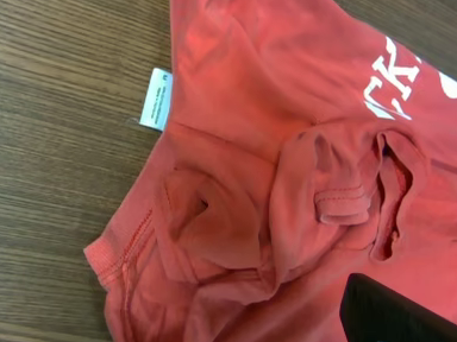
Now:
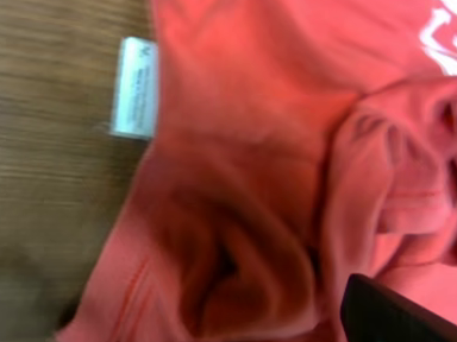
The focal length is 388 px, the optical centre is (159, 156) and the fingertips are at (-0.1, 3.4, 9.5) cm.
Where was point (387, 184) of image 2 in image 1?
[317, 177]
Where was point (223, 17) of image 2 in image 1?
[215, 62]
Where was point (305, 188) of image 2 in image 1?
[263, 177]
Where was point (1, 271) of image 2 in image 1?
[56, 206]
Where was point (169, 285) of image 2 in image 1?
[163, 221]
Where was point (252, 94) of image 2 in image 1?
[232, 111]
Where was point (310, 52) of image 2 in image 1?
[274, 91]
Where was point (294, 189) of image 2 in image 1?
[255, 176]
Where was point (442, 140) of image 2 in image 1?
[372, 163]
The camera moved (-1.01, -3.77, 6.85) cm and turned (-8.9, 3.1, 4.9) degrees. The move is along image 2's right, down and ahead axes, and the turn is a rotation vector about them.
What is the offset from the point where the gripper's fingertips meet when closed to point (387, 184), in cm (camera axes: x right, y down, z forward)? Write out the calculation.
In image 1: (317, 177)
Lens distortion: small
Without the rotation = (317, 177) rotated by (8.9, -3.1, -4.9) degrees = (293, 104)
Disparity in x = 293 - 387 = -94 px
Pixels from centre = 293 - 159 = 134 px
Depth = (focal length · move right - pixels from centre · move ahead) / disparity = (388 · (-1.01) - 134 · 6.85) / (-94) = (-391.88 - 917.9) / (-94) = -1309.78 / (-94) = 13.9 cm
Right of the camera = (x - centre x) · depth / focal length = (387 - 159) · 13.9 / 388 = 8.2 cm
Down from the camera = (y - centre y) · depth / focal length = (184 - 156) · 13.9 / 388 = 1.0 cm
Offset = (right, down, depth) - fingertips = (8.2, 1.0, 13.9) - (-0.1, 3.4, 9.5) = (8.3, -2.4, 4.4) cm
Would the fingertips close on that exact spot? no
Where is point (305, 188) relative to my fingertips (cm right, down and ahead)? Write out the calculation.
In image 1: (263, 177)
Lens distortion: small
Without the rotation = (263, 177) rotated by (8.9, -3.1, -4.9) degrees = (240, 109)
Disparity in y = 109 - 188 = -79 px
Pixels from centre = 109 - 156 = -47 px
Depth = (focal length · move down - pixels from centre · move ahead) / disparity = (388 · (-3.77) - (-47) · 6.85) / (-79) = (-1462.76 - (-321.95)) / (-79) = -1140.81 / (-79) = 14.4 cm
Right of the camera = (x - centre x) · depth / focal length = (305 - 159) · 14.4 / 388 = 5.4 cm
Down from the camera = (y - centre y) · depth / focal length = (188 - 156) · 14.4 / 388 = 1.2 cm
Offset = (right, down, depth) - fingertips = (5.4, 1.2, 14.4) - (-0.1, 3.4, 9.5) = (5.5, -2.2, 4.9) cm
Would the fingertips close on that exact spot? no
